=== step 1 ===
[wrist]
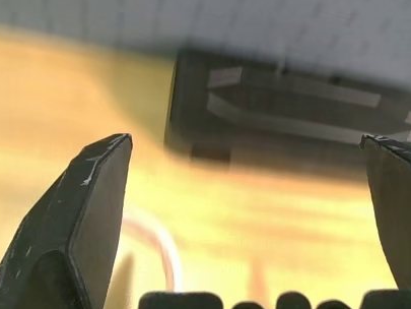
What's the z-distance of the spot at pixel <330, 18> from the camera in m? 0.251
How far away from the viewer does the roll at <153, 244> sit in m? 0.256
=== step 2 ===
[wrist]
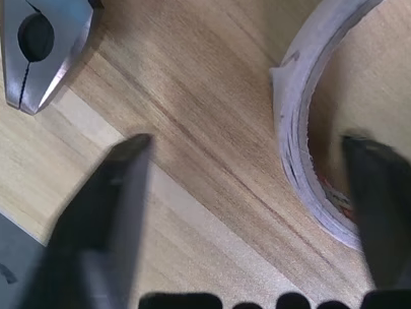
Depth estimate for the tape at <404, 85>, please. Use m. 0.110
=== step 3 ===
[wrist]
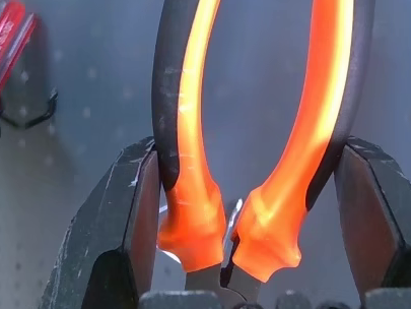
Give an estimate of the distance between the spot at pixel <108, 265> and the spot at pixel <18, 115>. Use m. 0.214
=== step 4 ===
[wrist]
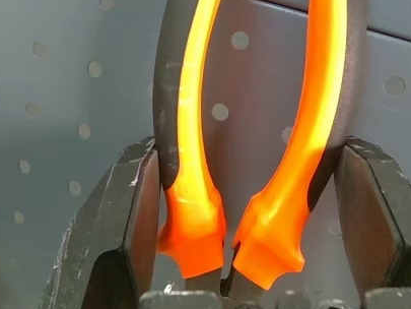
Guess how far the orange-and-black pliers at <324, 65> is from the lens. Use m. 0.112
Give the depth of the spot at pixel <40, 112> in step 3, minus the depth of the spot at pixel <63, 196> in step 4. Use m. 0.084
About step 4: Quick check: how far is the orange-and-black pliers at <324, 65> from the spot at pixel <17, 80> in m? 0.123
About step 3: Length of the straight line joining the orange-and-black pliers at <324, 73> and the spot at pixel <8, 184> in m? 0.269
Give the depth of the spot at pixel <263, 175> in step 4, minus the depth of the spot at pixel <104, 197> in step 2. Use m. 0.053
